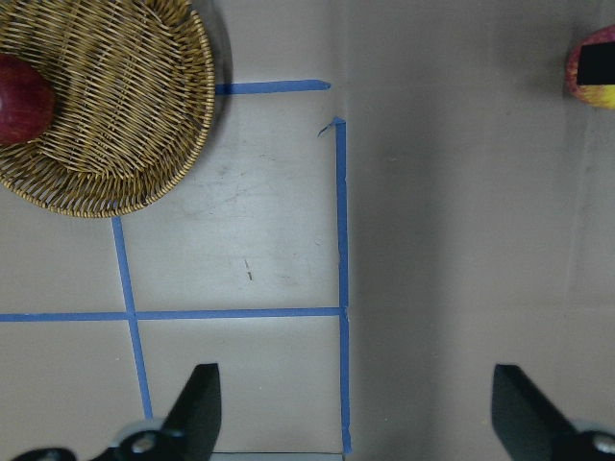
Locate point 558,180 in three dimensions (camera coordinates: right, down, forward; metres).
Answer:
(0.243, -0.049, 0.436)

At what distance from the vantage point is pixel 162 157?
1.422 feet

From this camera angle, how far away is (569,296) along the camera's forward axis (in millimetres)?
471

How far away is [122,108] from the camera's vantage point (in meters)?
0.423

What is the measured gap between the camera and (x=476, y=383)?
50.5 centimetres

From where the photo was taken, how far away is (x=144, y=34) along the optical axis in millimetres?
406

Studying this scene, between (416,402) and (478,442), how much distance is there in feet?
0.308

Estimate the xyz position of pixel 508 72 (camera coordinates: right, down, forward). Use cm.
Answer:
(18.2, -14.5, 40.9)

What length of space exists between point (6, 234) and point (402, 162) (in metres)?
0.422

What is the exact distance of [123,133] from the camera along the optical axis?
432 millimetres

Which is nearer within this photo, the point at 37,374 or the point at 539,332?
the point at 539,332

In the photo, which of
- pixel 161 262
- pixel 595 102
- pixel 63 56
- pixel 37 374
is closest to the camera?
pixel 595 102

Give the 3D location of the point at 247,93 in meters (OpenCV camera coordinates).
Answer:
(-0.061, -0.129, 0.423)

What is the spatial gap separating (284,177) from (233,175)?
5.2 centimetres

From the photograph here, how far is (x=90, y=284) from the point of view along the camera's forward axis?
48.5 cm

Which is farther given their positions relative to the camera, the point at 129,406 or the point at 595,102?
the point at 129,406

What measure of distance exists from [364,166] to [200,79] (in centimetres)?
17.3

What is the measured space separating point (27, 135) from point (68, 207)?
0.073 metres

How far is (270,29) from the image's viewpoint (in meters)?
0.406

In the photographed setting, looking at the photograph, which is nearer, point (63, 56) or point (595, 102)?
point (595, 102)

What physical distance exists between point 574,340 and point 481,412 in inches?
5.17

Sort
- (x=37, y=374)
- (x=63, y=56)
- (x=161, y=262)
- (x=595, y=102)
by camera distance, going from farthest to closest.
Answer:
(x=37, y=374) → (x=161, y=262) → (x=63, y=56) → (x=595, y=102)

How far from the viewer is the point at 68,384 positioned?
523 mm
